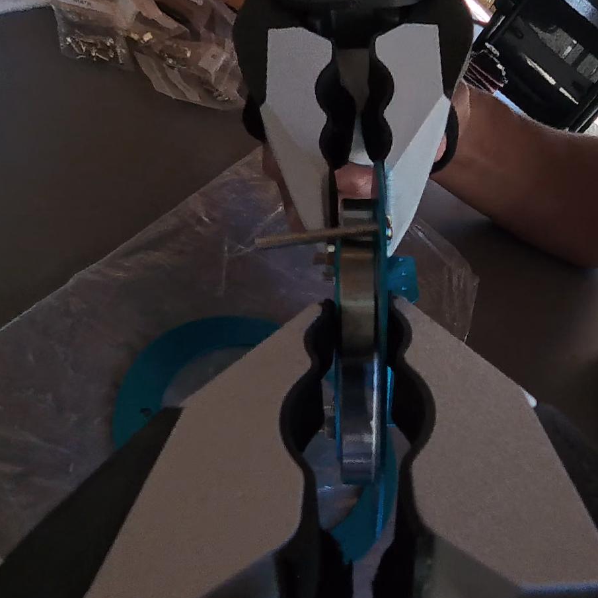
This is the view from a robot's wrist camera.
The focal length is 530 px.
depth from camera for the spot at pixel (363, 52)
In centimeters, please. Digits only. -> 24.1
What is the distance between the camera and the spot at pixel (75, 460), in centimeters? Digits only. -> 18.0
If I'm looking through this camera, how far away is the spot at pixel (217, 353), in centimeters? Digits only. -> 23.4
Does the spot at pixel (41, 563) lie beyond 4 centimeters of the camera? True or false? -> true
